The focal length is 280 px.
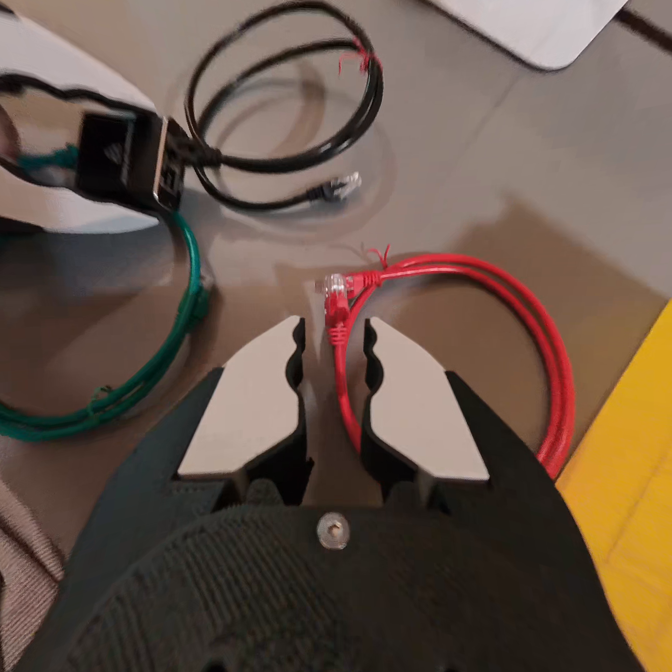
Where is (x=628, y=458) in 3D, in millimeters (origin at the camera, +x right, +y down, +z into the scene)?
(147, 61, 142)

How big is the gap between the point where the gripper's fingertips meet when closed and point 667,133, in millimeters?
323

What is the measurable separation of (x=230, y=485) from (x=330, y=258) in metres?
0.17

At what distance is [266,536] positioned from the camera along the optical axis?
0.162 feet

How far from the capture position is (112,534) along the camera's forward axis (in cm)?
5.3

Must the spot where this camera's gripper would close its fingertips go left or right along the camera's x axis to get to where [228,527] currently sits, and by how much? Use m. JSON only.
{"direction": "left", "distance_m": 0.019}

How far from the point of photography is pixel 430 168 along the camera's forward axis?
0.22 m

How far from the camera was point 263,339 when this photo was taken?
10.9 centimetres

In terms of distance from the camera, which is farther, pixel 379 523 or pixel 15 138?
pixel 15 138

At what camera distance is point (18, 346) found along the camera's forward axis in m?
0.18

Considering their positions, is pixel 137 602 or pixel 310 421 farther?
pixel 310 421

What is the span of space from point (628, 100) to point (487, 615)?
37.8cm

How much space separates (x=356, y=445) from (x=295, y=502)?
0.163 feet

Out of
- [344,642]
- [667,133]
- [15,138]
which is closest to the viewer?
[344,642]

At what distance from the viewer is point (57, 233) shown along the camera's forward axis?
19.8cm

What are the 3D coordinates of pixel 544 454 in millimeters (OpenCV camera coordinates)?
(126, 72, 170)

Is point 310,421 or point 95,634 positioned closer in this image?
point 95,634

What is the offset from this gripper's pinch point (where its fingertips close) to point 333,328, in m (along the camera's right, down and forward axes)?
(-0.001, 0.002, 0.022)

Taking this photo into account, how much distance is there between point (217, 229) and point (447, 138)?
19.3 centimetres

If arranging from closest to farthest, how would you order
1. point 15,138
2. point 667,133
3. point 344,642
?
point 344,642
point 15,138
point 667,133

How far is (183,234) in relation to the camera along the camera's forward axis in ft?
0.66

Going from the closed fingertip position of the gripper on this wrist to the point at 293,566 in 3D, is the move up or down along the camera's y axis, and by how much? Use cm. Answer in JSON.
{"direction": "down", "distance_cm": 4.5}

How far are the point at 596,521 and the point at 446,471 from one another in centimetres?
13.2

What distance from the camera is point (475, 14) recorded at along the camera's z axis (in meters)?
0.25

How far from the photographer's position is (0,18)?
0.411 feet

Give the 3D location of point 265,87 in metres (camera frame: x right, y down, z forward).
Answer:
(-0.058, -0.202, 0.230)
